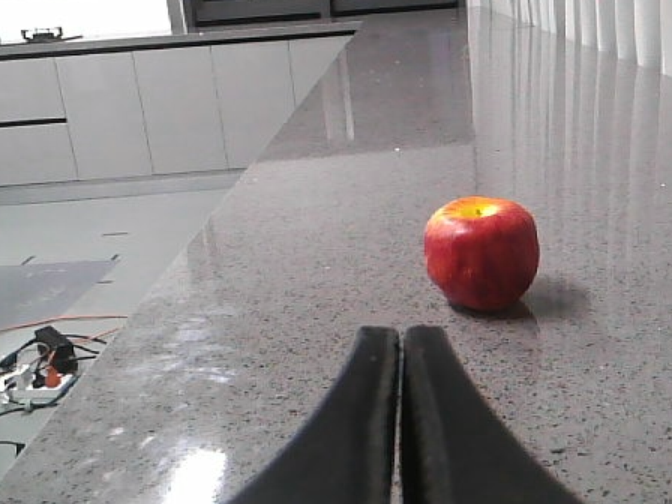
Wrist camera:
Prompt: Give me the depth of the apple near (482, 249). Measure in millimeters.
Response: 434 millimetres.

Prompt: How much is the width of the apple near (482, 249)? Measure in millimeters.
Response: 68 millimetres.

